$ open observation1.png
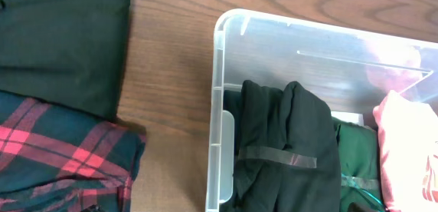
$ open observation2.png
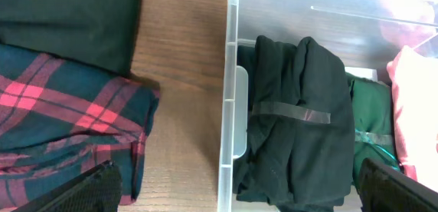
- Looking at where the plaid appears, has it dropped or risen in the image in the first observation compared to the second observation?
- Dropped.
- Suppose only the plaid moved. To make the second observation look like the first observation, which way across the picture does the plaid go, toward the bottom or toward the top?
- Toward the bottom.
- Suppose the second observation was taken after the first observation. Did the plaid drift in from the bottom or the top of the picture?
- The bottom.
